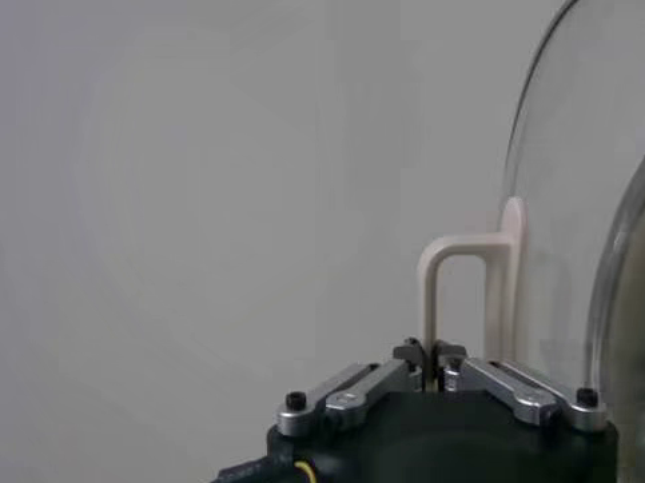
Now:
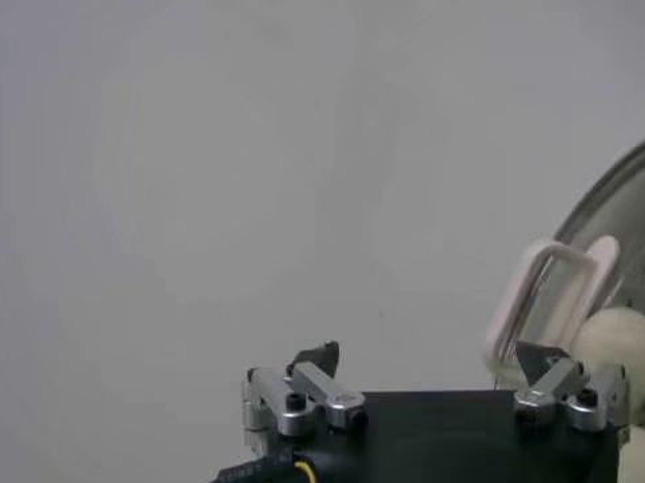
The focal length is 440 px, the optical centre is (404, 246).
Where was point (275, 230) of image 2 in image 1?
[316, 226]
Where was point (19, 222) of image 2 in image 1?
[71, 269]
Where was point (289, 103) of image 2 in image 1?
[298, 85]
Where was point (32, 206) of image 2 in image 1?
[78, 251]
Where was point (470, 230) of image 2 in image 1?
[525, 182]
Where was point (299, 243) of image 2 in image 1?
[343, 235]
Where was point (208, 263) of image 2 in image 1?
[257, 274]
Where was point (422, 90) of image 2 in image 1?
[441, 33]
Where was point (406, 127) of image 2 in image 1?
[432, 81]
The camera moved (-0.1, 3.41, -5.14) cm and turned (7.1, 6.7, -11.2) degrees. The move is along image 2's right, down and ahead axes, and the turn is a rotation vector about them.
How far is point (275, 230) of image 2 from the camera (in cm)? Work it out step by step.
In image 1: (316, 226)
Lens distortion: small
Without the rotation = (316, 226) rotated by (-7.1, -6.7, 11.2) degrees = (262, 258)
Disparity in y = 258 - 230 = 28 px
Pixels from centre = 258 - 246 = 12 px
Depth = (focal length * move down - pixels from centre * move ahead) / disparity = (440 * 3.41 - 12 * (-5.14)) / 28 = (1500.4 - (-61.68)) / 28 = 1562.08 / 28 = 55.8 cm
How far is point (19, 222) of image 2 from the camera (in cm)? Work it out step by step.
In image 1: (71, 269)
Lens distortion: small
Without the rotation = (71, 269) rotated by (-7.1, -6.7, 11.2) degrees = (-24, 251)
Disparity in x = -24 - 19 = -43 px
Pixels from centre = -24 - 404 = -428 px
Depth = (focal length * move right - pixels from centre * move ahead) / disparity = (440 * (-0.1) - (-428) * (-5.14)) / (-43) = (-44 - 2199.92) / (-43) = -2243.92 / (-43) = 52.2 cm
